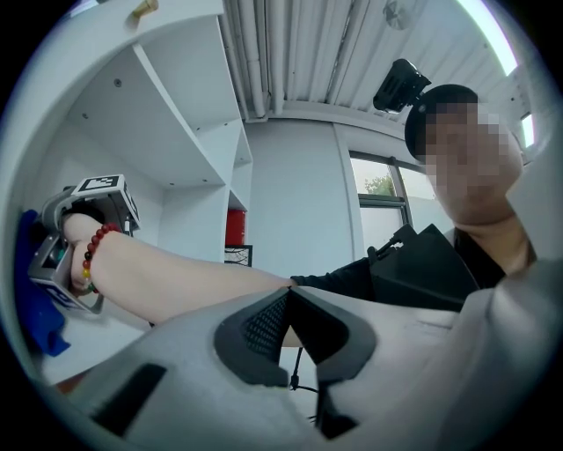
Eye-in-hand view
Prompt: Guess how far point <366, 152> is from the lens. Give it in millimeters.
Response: ~1540mm

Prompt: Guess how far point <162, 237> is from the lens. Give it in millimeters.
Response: ~350mm

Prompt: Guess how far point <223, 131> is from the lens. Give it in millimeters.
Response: ~439mm

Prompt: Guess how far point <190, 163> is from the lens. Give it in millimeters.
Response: ~262mm

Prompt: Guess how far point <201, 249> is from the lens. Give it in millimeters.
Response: ~353mm

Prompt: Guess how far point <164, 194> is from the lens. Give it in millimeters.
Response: ~358mm

